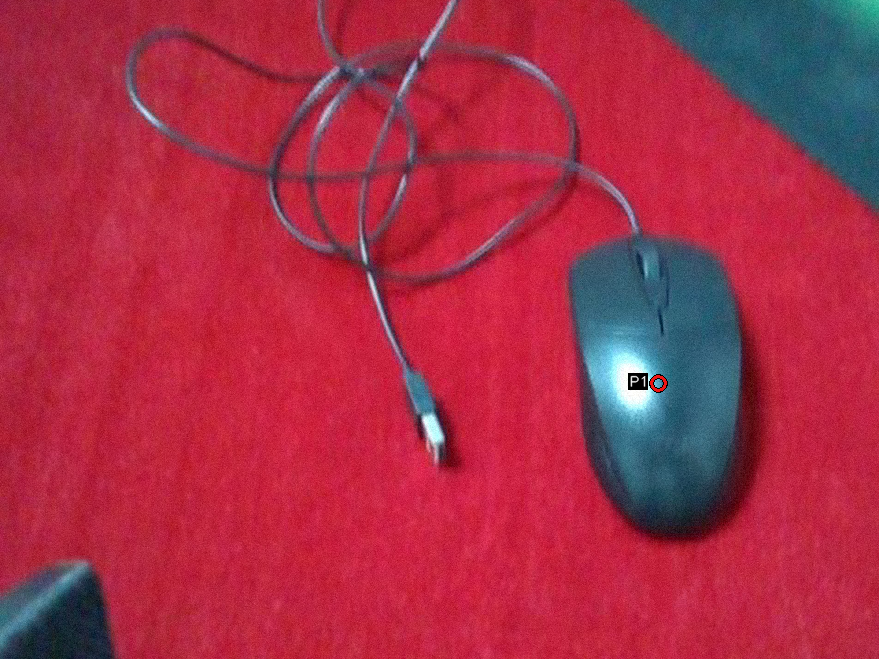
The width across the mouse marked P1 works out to 61mm.
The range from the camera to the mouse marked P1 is 344mm.
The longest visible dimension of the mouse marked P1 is 119mm.
